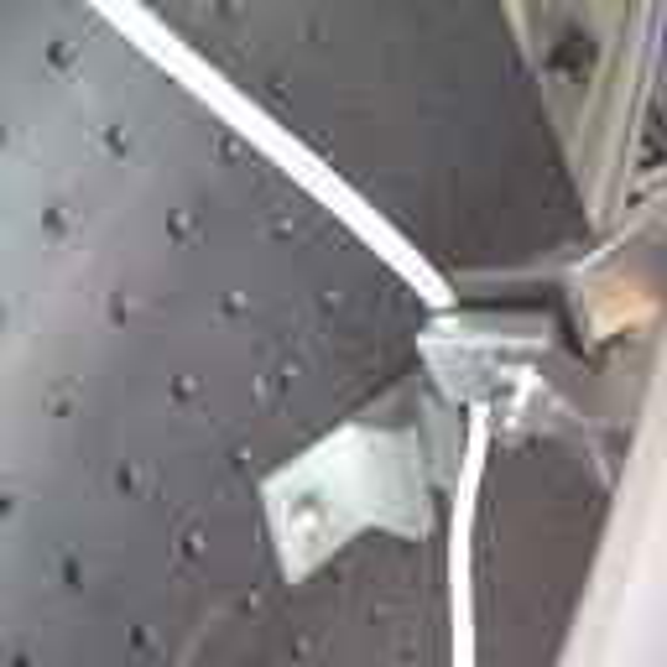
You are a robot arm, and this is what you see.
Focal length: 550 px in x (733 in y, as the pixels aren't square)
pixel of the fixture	(x=351, y=482)
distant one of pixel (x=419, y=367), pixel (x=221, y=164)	Pixel (x=419, y=367).
